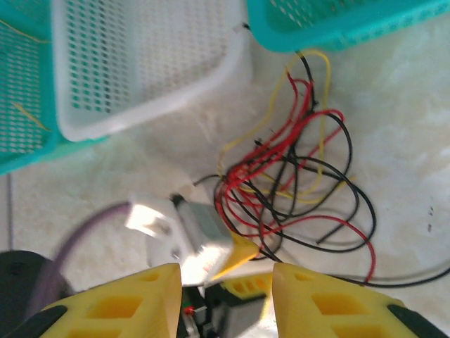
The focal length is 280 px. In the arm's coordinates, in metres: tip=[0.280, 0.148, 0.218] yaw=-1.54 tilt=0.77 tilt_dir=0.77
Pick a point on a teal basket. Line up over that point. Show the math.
Teal basket: pixel (283, 24)
Spot straight below the gripper: (341, 225)
Gap right in the image ≈ -0.020 m
Gap up in the image ≈ 0.162 m
Image right, in the arm's axes = (cos(yaw), sin(yaw)) = (cos(-1.54), sin(-1.54)) = (0.031, -1.000)
Image up, in the arm's axes = (-sin(yaw), cos(yaw)) = (1.000, 0.031)
Move = gap right × image right + gap up × image up = -0.020 × (0.031, -1.000) + 0.162 × (1.000, 0.031) = (0.161, 0.025) m
New position = tip + move = (0.280, 0.148) + (0.161, 0.025) = (0.441, 0.173) m
Distance to move = √(0.161² + 0.025²) = 0.163 m
Lined up already (within 0.02 m)? 0.163 ≥ 0.02, so no
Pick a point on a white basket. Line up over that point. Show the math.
White basket: pixel (135, 59)
Spot straight below the gripper: (341, 225)
Gap right in the image ≈ -0.279 m
Gap up in the image ≈ 0.237 m
Image right, in the arm's axes = (cos(yaw), sin(yaw)) = (cos(-1.54), sin(-1.54)) = (0.031, -1.000)
Image up, in the arm's axes = (-sin(yaw), cos(yaw)) = (1.000, 0.031)
Move = gap right × image right + gap up × image up = -0.279 × (0.031, -1.000) + 0.237 × (1.000, 0.031) = (0.228, 0.286) m
New position = tip + move = (0.280, 0.148) + (0.228, 0.286) = (0.508, 0.434) m
Distance to move = √(0.228² + 0.286²) = 0.366 m
Lined up already (within 0.02 m)? 0.366 ≥ 0.02, so no
